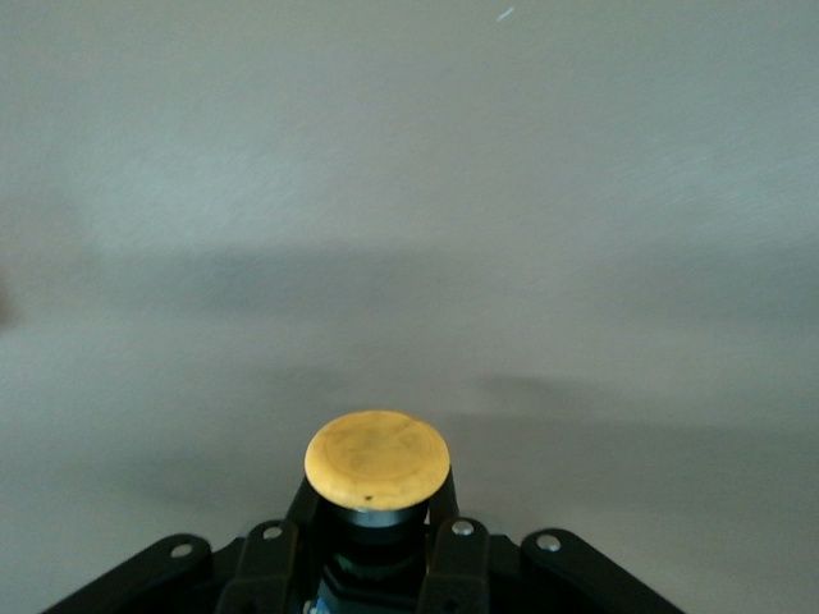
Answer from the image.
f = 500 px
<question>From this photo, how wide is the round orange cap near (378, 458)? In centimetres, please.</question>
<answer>It's about 4.1 cm across.</answer>
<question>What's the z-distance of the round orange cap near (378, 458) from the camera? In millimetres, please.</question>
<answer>About 139 mm from the camera.</answer>
